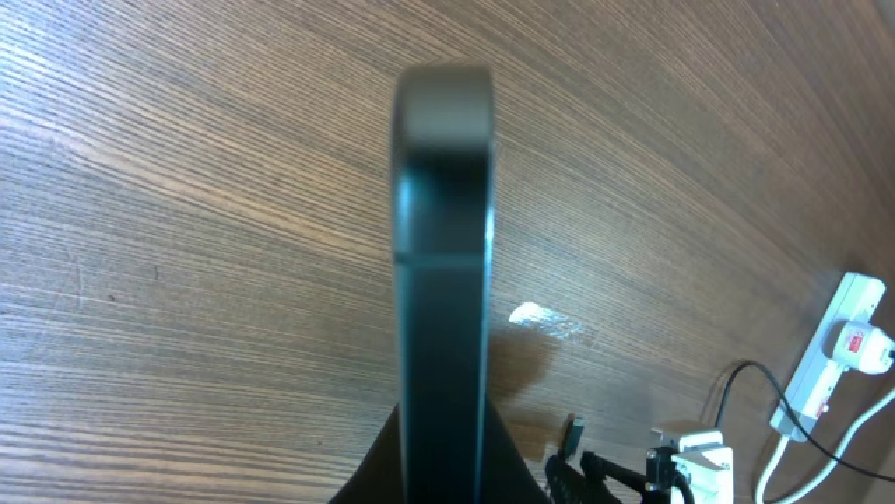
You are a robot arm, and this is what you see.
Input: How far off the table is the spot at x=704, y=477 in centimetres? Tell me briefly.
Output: Its height is 11.2 cm.
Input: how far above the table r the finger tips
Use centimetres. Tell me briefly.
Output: The drop is 17.3 cm.
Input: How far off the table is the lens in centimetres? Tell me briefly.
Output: It's 24.8 cm up.
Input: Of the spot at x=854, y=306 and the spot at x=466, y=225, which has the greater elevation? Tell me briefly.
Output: The spot at x=466, y=225 is higher.
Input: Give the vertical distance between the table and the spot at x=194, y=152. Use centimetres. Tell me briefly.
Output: It's 0.0 cm up.
